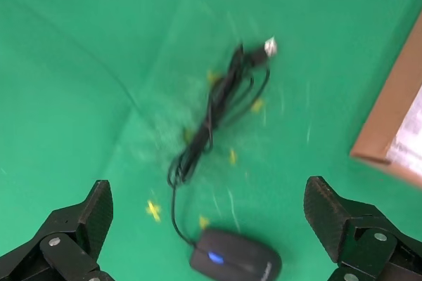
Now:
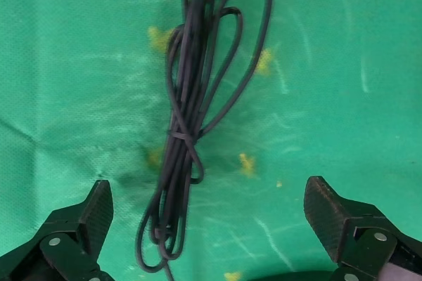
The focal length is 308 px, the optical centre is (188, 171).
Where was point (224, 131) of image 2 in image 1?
[226, 133]
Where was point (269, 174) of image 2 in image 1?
[243, 166]
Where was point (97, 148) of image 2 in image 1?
[162, 118]
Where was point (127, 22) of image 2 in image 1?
[199, 64]
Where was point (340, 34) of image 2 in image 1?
[301, 105]
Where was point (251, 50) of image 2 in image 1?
[253, 96]
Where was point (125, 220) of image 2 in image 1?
[160, 162]
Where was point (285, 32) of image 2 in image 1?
[273, 94]
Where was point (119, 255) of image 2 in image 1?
[149, 180]
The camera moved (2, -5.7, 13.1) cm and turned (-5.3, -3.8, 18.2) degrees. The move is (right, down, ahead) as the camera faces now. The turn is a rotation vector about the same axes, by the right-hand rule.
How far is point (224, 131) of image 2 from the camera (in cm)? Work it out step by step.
In image 1: (226, 133)
Lens distortion: small
Corrected for the turn = (226, 133) rotated by (5.3, 3.8, -18.2) degrees = (229, 90)
Parallax in y = 90 − 131 = -41 px
Pixels from centre = 90 − 171 = -81 px
Depth = (focal length × move down − pixels from centre × move ahead) / parallax = (308 × (-5.7) − (-81) × 13.1) / (-41) = (-1755.6 − (-1061.1)) / (-41) = -694.5 / (-41) = 16.9 cm
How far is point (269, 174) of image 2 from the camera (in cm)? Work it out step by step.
In image 1: (243, 166)
Lens distortion: small
Corrected for the turn = (243, 166) rotated by (5.3, 3.8, -18.2) degrees = (256, 117)
Parallax in y = 117 − 174 = -57 px
Pixels from centre = 117 − 171 = -54 px
Depth = (focal length × move down − pixels from centre × move ahead) / parallax = (308 × (-5.7) − (-54) × 13.1) / (-57) = (-1755.6 − (-707.4)) / (-57) = -1048.2 / (-57) = 18.4 cm
